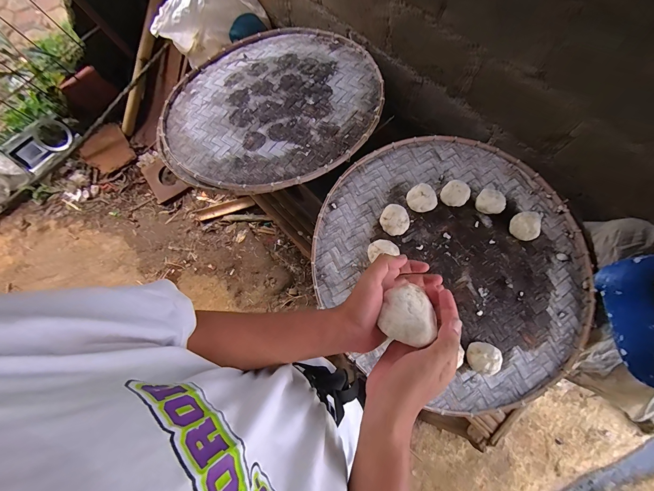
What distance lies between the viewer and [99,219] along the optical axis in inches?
56.00

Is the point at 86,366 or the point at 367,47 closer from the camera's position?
the point at 86,366

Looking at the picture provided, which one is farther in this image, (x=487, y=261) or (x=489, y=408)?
(x=487, y=261)

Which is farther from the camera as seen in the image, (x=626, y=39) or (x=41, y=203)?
(x=41, y=203)

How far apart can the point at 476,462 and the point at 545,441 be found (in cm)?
29.1

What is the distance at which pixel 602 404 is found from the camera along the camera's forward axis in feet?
3.81

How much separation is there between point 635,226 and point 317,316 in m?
0.90

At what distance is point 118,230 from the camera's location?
1421mm

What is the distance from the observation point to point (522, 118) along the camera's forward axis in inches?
33.19

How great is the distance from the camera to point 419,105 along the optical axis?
1054 millimetres

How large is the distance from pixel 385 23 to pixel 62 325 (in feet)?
3.60

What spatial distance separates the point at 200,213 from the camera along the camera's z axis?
1478 millimetres

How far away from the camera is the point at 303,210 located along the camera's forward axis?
1023 millimetres

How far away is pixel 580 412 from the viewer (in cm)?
117.3

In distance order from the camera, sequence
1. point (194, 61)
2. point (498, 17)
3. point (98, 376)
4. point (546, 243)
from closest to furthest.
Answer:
point (98, 376)
point (498, 17)
point (546, 243)
point (194, 61)

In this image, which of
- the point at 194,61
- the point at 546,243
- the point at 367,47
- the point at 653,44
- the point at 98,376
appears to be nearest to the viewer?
the point at 98,376

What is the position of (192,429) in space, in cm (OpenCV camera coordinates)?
(-8.8, 12.0, 19.1)

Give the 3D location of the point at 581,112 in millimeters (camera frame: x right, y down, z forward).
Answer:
(633, -331, 728)

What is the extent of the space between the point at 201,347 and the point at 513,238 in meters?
0.78

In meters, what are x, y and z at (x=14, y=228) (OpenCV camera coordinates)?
(-1.458, -0.078, 1.360)

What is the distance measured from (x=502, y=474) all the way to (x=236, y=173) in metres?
1.49

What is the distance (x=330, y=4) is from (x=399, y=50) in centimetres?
30.6

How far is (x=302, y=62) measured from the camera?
963 mm
